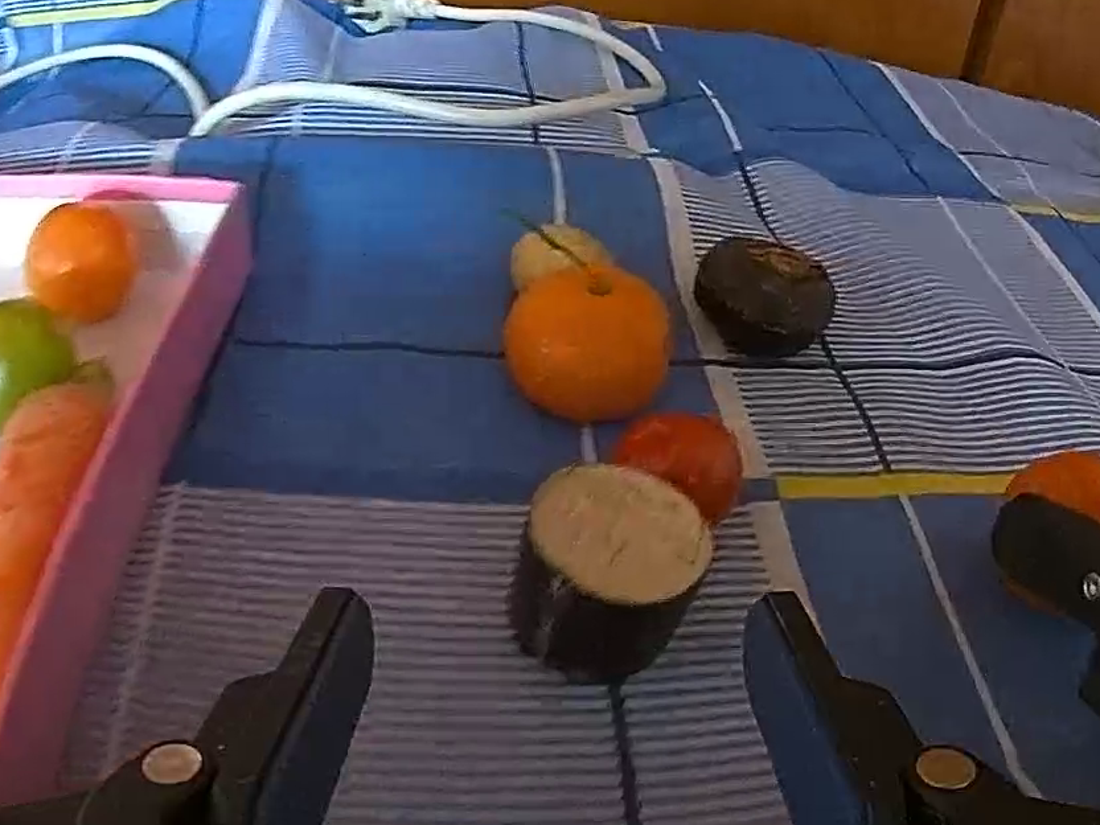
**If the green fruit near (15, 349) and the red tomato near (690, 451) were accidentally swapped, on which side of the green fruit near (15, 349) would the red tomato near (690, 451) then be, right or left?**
left

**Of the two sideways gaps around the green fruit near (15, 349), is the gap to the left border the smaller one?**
yes

